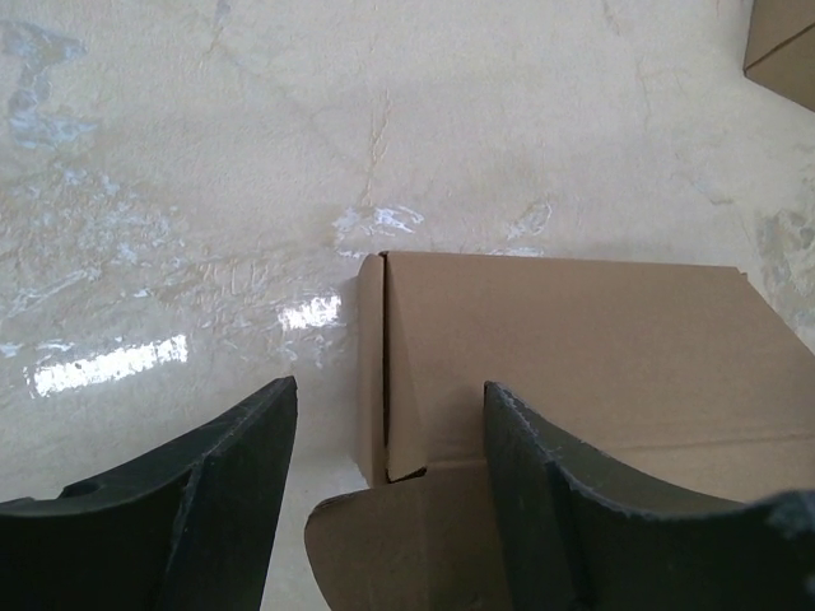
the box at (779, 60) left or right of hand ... right
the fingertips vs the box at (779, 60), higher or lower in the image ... lower
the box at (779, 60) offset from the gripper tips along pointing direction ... 23.6 centimetres
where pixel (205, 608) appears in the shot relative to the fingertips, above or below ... below
